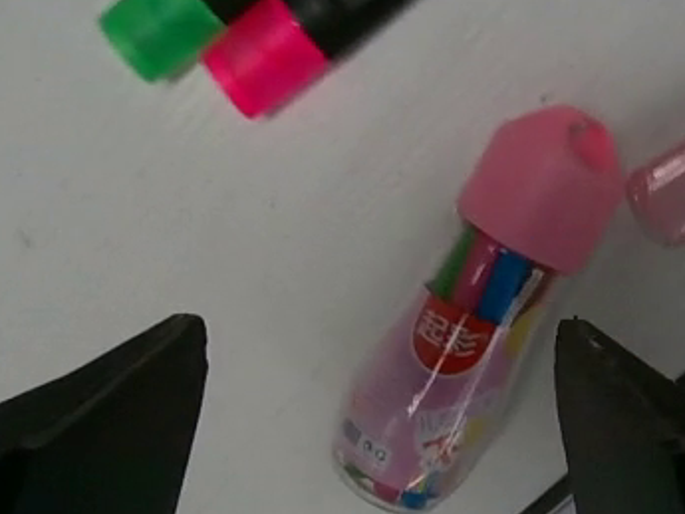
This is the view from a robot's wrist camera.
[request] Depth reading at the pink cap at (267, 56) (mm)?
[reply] About 238 millimetres from the camera.
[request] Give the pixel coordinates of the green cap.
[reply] (163, 20)
